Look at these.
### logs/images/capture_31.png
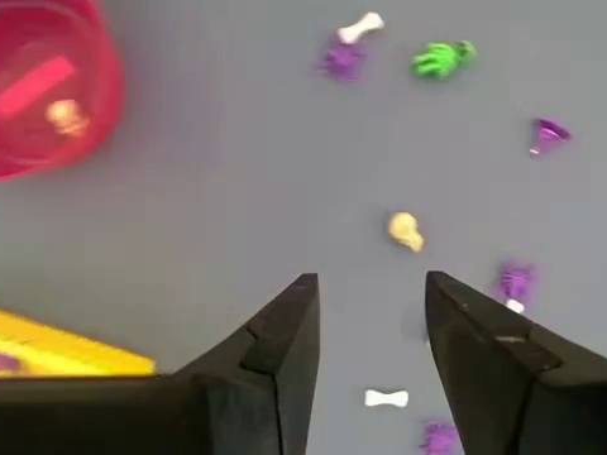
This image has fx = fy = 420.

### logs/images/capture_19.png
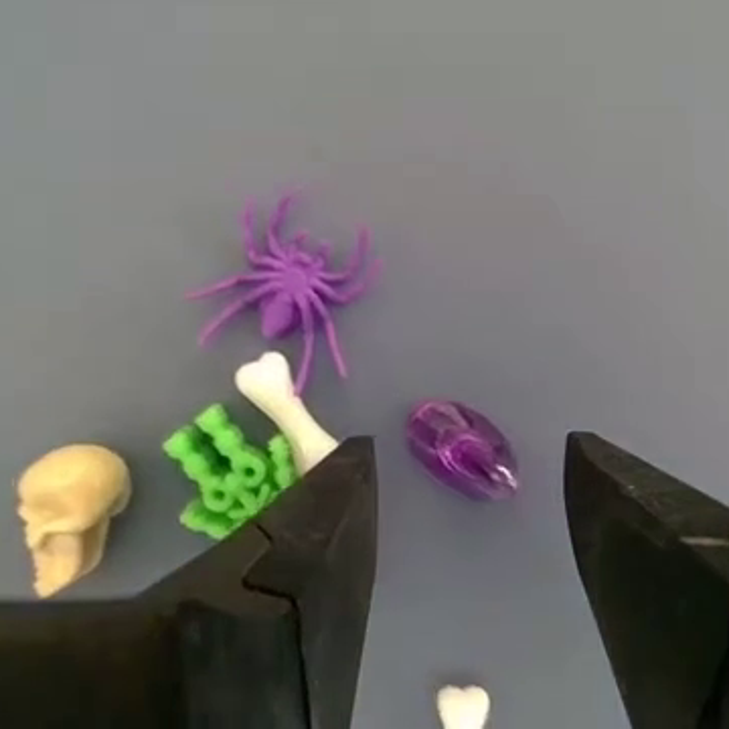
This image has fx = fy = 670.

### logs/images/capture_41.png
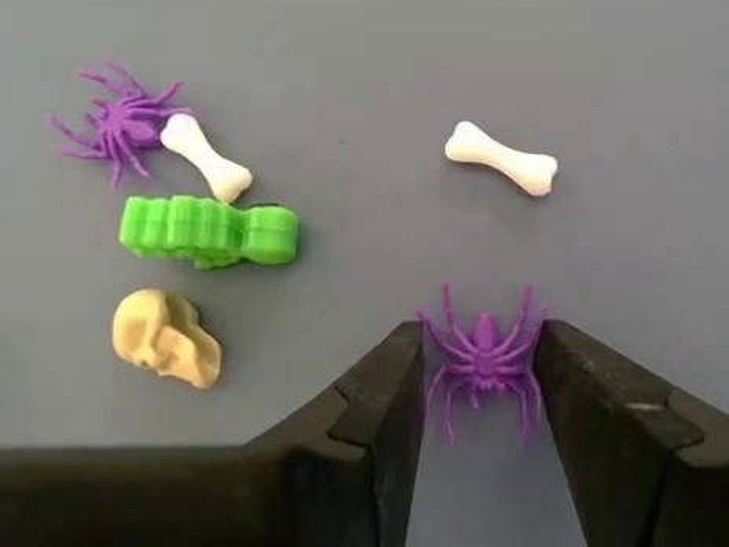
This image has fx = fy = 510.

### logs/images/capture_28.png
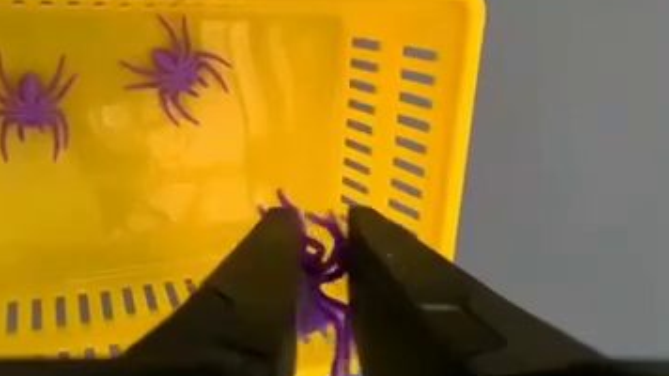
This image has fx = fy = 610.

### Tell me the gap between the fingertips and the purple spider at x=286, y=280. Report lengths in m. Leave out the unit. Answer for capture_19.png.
0.05

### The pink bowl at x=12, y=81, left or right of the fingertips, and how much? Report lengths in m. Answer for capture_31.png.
left: 0.19

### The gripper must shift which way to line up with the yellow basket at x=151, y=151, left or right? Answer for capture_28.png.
left

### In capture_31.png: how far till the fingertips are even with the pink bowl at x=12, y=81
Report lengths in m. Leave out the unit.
0.15

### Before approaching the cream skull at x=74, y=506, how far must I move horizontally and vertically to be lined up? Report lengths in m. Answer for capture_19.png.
left: 0.06 / down: 0.00

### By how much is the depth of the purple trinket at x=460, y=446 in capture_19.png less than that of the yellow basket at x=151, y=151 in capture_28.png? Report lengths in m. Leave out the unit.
0.07

